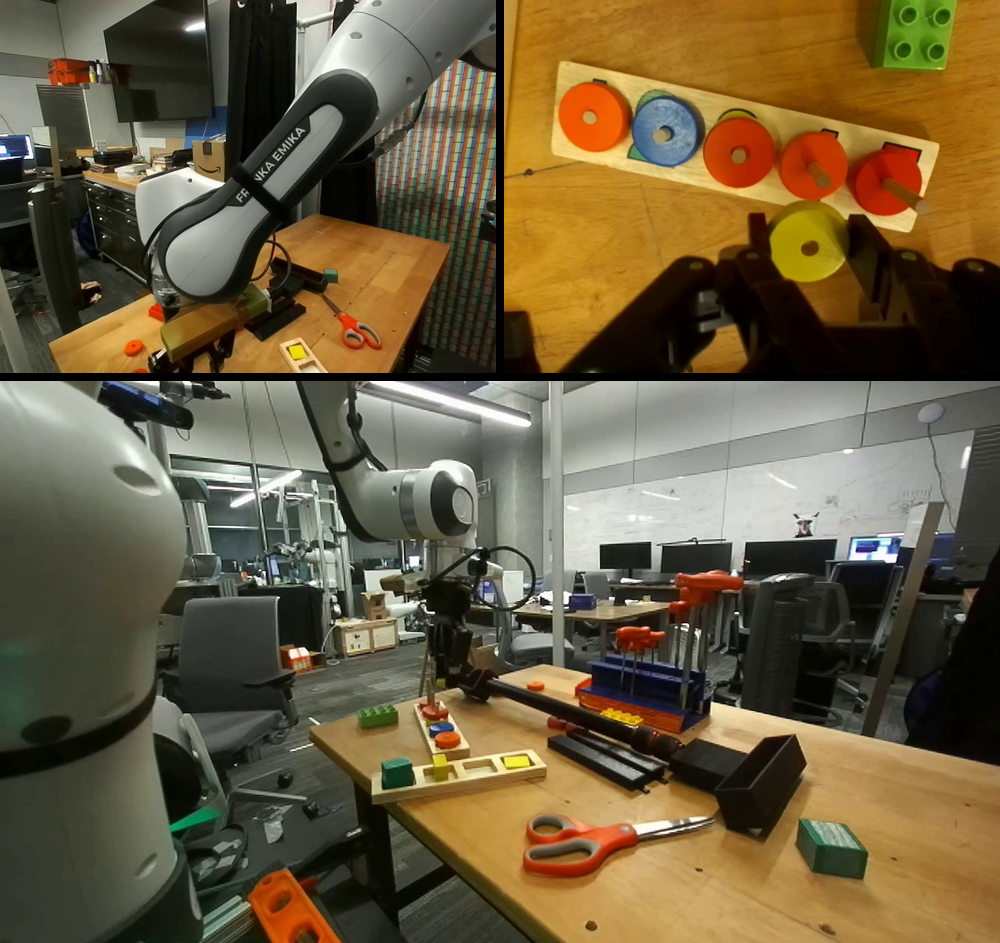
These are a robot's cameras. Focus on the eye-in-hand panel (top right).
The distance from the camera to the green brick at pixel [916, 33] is 7.4 inches.
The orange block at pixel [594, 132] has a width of 1.5 inches.
